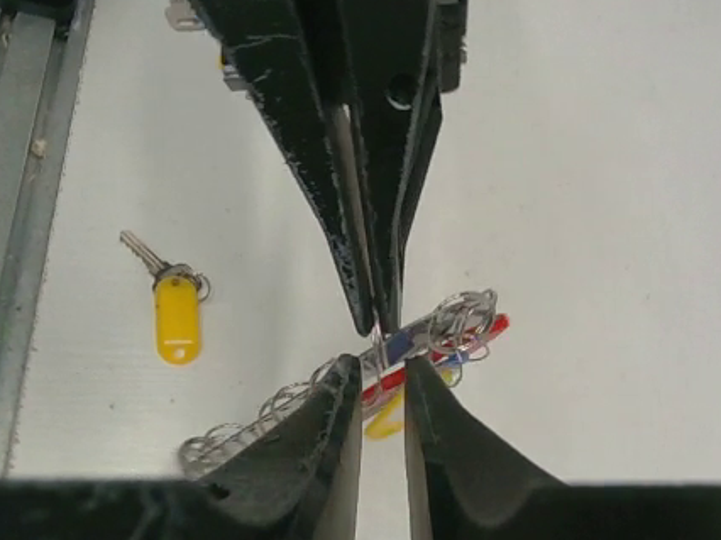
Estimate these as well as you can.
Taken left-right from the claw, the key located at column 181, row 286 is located 112 millimetres to the left.
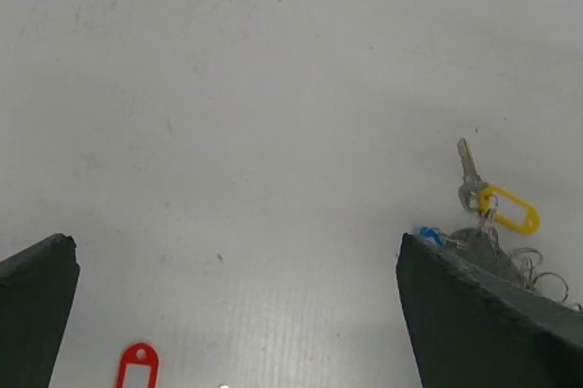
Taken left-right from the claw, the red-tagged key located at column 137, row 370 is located 59 millimetres to the left.
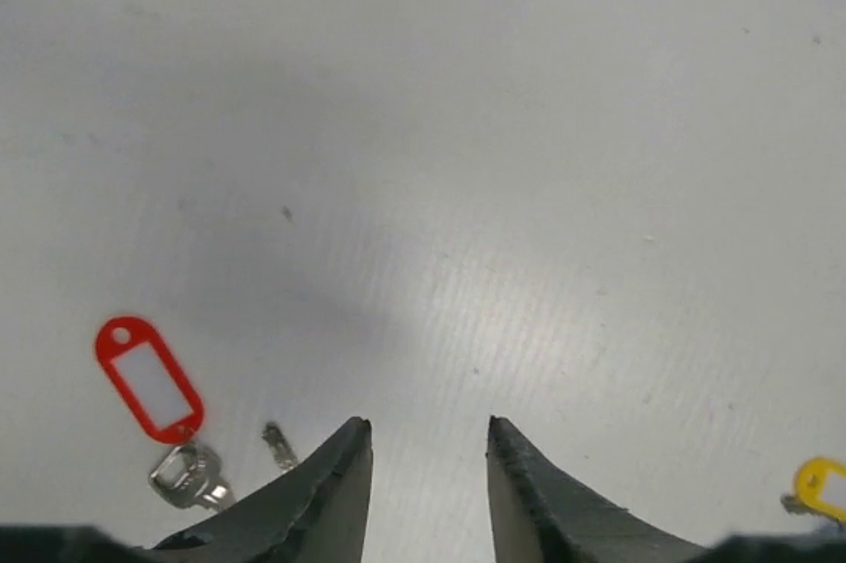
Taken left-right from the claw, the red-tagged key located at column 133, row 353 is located 105 millimetres to the left.
